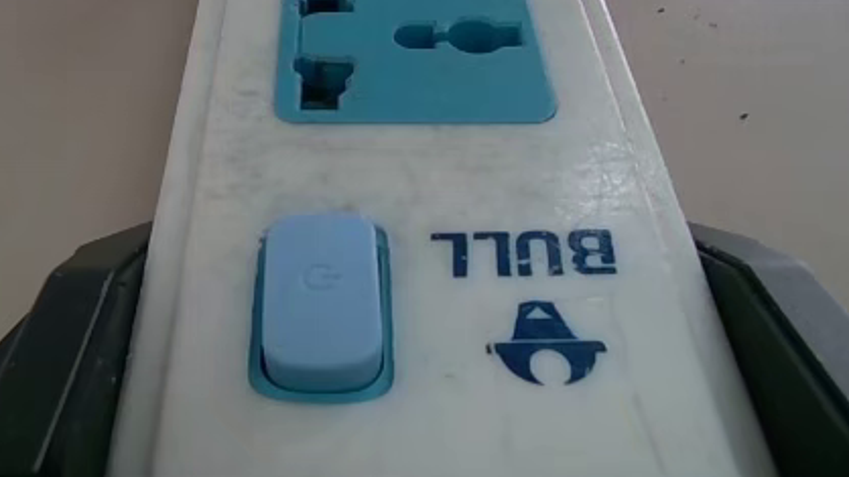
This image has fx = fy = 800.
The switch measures 12 mm across.
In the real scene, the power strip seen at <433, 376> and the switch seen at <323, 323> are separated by 11 mm, point to point.
